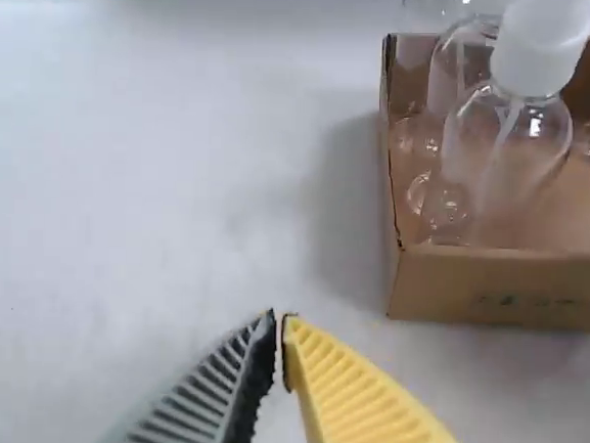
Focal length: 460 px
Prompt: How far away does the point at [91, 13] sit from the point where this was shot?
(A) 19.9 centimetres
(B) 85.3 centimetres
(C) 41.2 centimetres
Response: (C)

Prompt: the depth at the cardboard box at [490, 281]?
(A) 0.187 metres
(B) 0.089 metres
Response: (A)

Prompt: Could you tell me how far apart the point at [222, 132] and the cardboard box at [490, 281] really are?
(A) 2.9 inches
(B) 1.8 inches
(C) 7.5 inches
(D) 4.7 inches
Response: (C)

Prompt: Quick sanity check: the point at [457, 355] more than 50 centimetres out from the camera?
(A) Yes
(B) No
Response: (B)

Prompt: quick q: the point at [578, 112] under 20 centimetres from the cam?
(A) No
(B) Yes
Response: (A)

